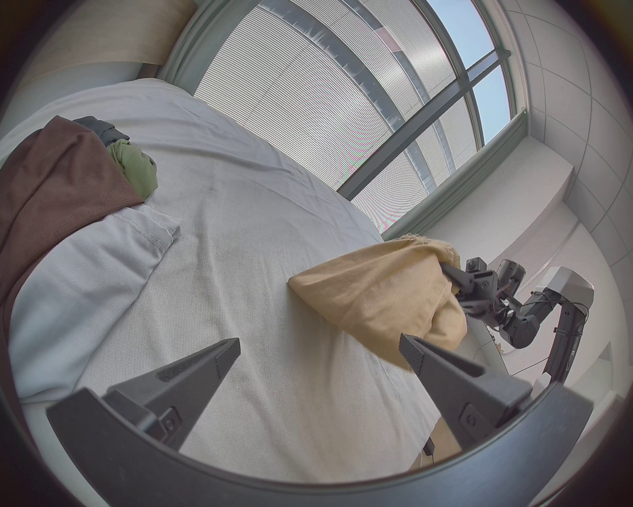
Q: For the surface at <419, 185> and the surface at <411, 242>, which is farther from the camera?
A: the surface at <419, 185>
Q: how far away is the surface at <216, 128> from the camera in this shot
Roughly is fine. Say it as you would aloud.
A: fifty-two centimetres
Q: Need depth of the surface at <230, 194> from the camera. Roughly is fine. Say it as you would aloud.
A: thirty-five centimetres
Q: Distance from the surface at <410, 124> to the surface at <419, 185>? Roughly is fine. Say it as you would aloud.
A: sixty-two centimetres
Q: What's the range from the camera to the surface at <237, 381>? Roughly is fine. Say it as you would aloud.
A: fifteen centimetres
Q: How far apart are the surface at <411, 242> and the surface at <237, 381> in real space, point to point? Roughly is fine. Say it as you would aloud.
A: thirty centimetres
